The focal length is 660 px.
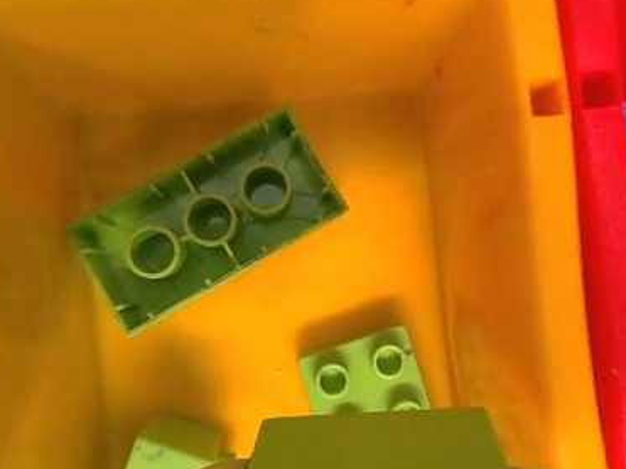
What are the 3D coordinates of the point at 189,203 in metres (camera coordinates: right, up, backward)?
(-0.030, 0.008, -0.166)

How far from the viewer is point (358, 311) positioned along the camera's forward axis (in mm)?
188

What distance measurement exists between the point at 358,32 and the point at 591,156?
0.056m

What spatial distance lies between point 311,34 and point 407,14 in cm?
2.1

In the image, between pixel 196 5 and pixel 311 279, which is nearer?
pixel 196 5

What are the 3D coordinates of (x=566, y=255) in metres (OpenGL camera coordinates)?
(0.046, -0.004, -0.116)

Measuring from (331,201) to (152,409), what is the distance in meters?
0.076

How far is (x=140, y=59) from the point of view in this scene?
0.482 ft

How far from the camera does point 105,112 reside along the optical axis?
17.8 centimetres

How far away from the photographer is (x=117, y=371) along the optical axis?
0.183 m

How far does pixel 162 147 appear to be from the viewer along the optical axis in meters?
0.188

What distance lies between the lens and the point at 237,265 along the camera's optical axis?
6.55 inches

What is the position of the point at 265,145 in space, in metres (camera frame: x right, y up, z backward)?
(-0.012, 0.023, -0.171)

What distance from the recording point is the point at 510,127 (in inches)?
4.83

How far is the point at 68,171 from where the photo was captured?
17.3 cm

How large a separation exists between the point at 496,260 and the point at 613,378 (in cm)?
3.5

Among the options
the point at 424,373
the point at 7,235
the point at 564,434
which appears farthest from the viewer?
the point at 424,373

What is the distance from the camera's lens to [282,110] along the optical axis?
0.166m

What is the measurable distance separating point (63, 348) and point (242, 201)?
0.180 feet

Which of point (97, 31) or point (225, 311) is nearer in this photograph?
point (97, 31)

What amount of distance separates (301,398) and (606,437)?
92 millimetres

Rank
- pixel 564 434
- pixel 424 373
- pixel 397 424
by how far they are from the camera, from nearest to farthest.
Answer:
pixel 397 424
pixel 564 434
pixel 424 373

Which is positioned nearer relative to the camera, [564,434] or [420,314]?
[564,434]
